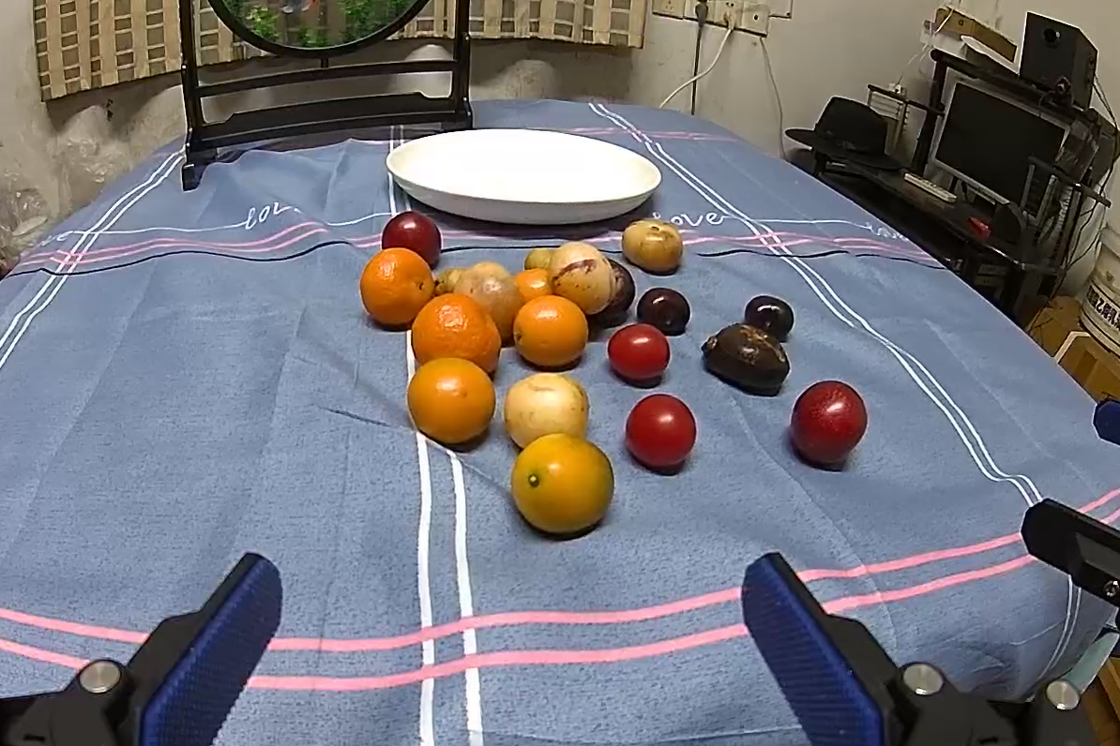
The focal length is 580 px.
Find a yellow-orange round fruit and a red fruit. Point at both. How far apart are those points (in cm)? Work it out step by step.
Yellow-orange round fruit: pixel (449, 396), depth: about 24.0 cm
Red fruit: pixel (829, 418), depth: about 23.7 cm
Gap across the image: about 17.3 cm
Depth gap = 24.0 - 23.7 = 0.3 cm
Distance = sqrt(gap across the image^2 + depth gap^2) = sqrt(17.3^2 + 0.3^2) = 17.3 cm
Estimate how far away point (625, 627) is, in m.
0.169
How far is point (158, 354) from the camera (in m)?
0.293
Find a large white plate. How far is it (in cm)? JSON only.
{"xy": [522, 176], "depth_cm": 55.2}
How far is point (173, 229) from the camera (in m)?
0.439
